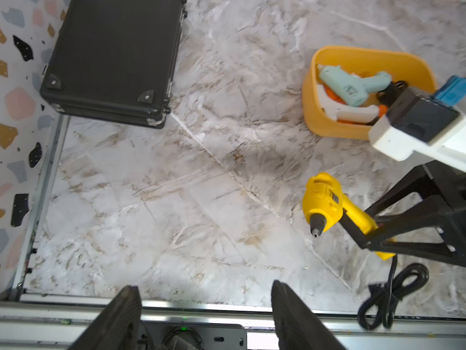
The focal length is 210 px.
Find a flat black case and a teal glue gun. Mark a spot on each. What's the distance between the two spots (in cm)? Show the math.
Flat black case: pixel (112, 48), depth ≈ 36.7 cm
Teal glue gun: pixel (353, 83), depth ≈ 39.0 cm
Gap across the image ≈ 44.6 cm
Depth gap = 39.0 - 36.7 = 2.3 cm
Straight-line distance = sqrt(gap across the image^2 + depth gap^2) = sqrt(44.6^2 + 2.3^2) = 44.7 cm
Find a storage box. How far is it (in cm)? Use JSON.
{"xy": [362, 53], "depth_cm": 40.3}
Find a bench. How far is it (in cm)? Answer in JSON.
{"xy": [171, 192], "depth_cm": 37.6}
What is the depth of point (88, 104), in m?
0.350
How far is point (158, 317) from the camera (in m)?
0.326
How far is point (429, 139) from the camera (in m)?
0.152
